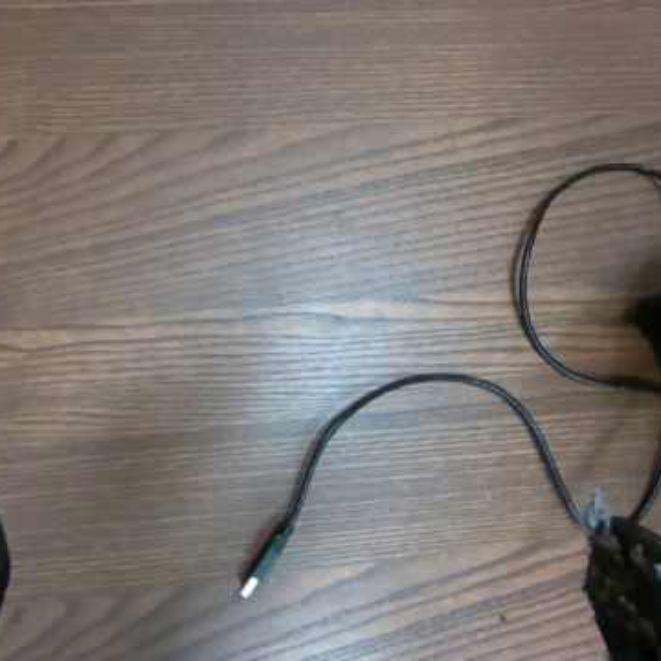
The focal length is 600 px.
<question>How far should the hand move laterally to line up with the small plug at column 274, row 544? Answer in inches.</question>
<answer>left 0.7 inches</answer>
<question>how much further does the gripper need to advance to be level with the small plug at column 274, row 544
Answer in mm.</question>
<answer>194 millimeters</answer>
